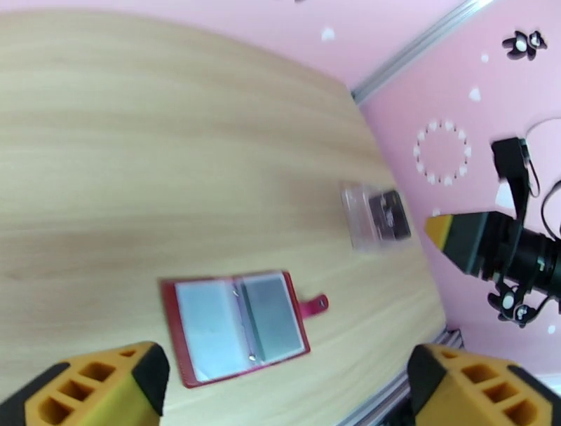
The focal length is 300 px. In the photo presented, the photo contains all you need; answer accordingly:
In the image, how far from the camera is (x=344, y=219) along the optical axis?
1.579 feet

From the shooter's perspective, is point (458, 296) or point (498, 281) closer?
point (498, 281)

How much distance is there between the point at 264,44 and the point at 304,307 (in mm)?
557

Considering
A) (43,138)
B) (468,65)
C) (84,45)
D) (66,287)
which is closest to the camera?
(66,287)

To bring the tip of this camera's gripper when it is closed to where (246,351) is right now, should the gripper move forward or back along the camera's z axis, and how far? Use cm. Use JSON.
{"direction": "forward", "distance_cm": 18.1}

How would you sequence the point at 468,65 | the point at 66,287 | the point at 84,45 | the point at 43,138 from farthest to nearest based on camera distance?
the point at 468,65 > the point at 84,45 > the point at 43,138 > the point at 66,287

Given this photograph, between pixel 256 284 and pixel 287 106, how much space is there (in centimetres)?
35.7

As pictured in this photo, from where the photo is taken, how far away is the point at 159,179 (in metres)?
0.30

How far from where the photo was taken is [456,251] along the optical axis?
23.6 centimetres

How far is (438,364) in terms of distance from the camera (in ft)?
0.24

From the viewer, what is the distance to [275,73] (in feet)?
1.85

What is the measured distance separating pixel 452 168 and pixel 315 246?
1.576 ft

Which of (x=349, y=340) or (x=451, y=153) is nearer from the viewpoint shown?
(x=349, y=340)

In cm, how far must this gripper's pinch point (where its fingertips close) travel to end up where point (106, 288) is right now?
20.8

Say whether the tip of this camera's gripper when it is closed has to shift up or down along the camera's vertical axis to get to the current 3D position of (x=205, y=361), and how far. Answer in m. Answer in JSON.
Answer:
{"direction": "down", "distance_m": 0.083}

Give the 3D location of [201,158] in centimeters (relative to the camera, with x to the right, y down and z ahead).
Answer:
(-10.1, -7.5, 35.2)

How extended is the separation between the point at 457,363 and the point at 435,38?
85.1 centimetres

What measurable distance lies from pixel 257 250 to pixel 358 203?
0.845ft

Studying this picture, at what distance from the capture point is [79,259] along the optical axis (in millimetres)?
215

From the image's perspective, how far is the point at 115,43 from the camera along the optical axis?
333 mm

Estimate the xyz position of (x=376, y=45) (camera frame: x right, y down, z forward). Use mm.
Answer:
(251, -468, 662)

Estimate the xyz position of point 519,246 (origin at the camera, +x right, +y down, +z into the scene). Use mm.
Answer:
(224, 26, 207)

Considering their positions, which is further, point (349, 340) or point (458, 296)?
point (458, 296)

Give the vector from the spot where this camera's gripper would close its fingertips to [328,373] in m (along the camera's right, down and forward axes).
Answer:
(0.054, 0.143, 0.237)

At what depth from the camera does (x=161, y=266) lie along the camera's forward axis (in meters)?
0.27

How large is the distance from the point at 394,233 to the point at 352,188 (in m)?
0.12

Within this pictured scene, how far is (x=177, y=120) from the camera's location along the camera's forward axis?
35.2 centimetres
